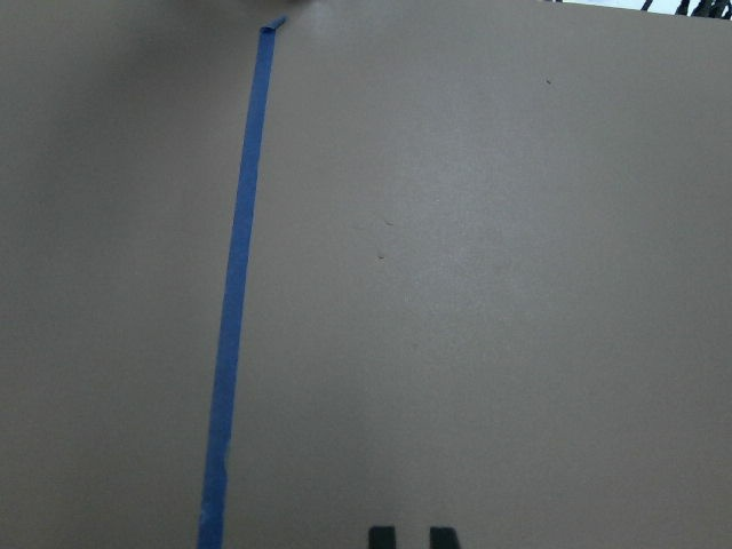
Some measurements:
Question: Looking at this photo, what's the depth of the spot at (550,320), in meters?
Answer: around 0.273 m

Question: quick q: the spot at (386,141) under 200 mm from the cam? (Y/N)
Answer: N

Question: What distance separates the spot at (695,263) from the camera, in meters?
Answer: around 0.297 m

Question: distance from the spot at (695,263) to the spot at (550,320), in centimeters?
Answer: around 9.8 cm

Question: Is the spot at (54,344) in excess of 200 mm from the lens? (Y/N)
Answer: Y

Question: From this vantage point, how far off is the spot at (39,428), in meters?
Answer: around 0.225 m

